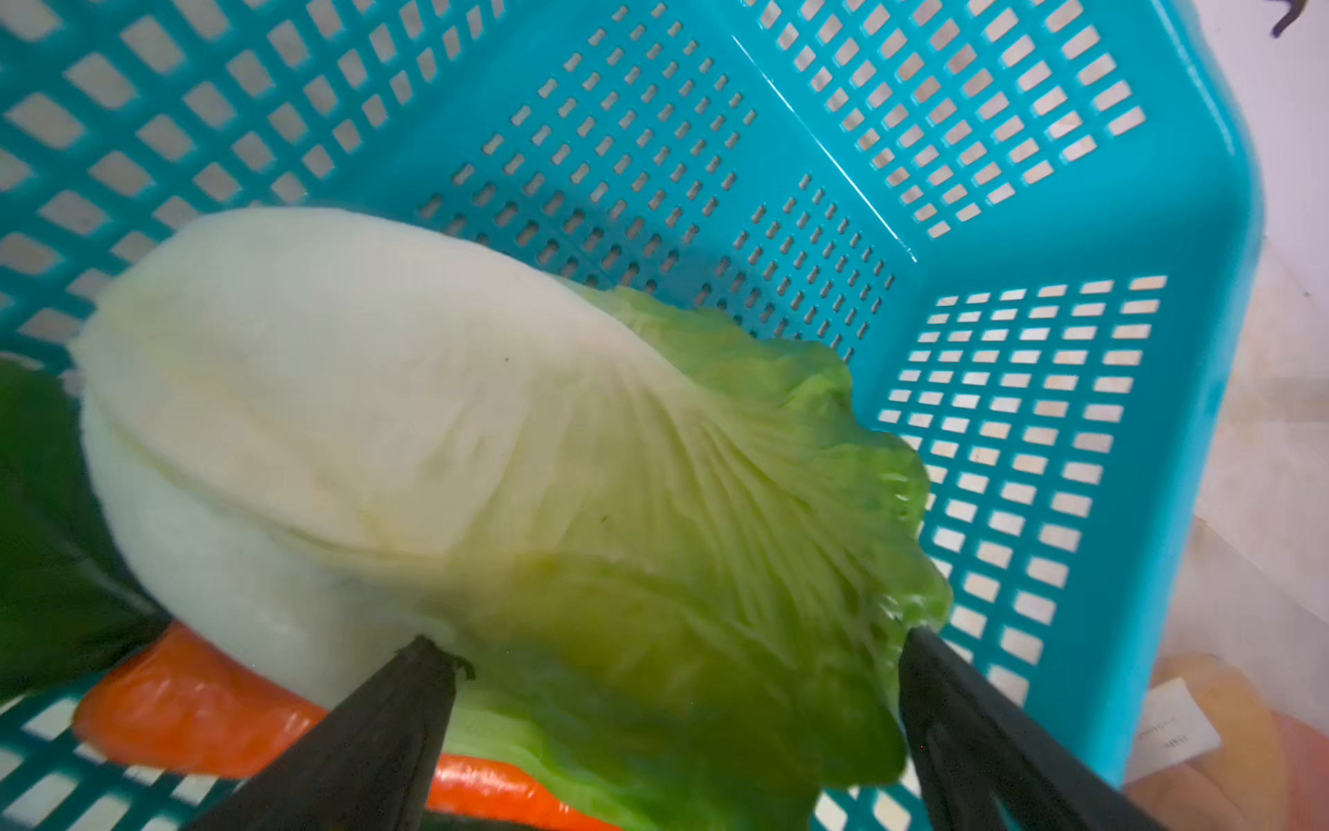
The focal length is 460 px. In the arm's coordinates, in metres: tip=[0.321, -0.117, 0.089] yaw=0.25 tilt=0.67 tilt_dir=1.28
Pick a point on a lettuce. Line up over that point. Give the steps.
Lettuce: pixel (468, 402)
Spot straight below the gripper: (667, 663)
Offset right in the picture ~ -0.039 m
Offset up in the picture ~ 0.050 m
Picture right, in the arm's axes = (cos(yaw), sin(yaw)) = (cos(0.25), sin(0.25)) = (0.969, 0.247)
Picture up, in the arm's axes = (-sin(yaw), cos(yaw)) = (-0.247, 0.969)
Move = offset right * picture right + offset up * picture up = -0.039 * (0.969, 0.247) + 0.050 * (-0.247, 0.969) = (-0.050, 0.039) m
Goal = tip + move = (0.321, -0.117) + (-0.050, 0.039) = (0.271, -0.078) m
Distance to move = sqrt((-0.050)**2 + 0.039**2) = 0.063 m
Lined up to begin with (within 0.02 m)? 0.063 >= 0.02, so no
